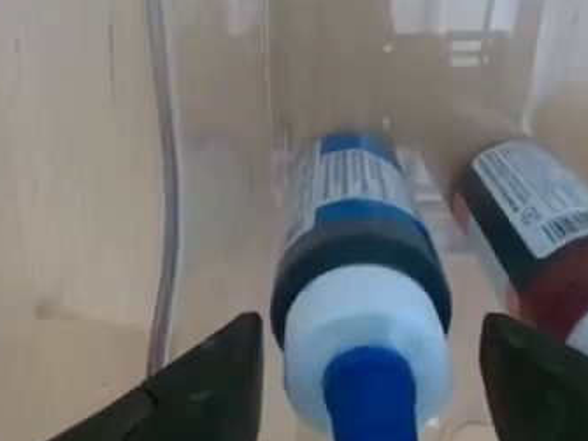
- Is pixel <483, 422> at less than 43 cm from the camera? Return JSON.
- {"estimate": true}
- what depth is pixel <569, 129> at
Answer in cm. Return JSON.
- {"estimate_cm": 17.4}
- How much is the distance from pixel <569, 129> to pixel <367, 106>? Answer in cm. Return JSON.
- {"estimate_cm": 6.3}
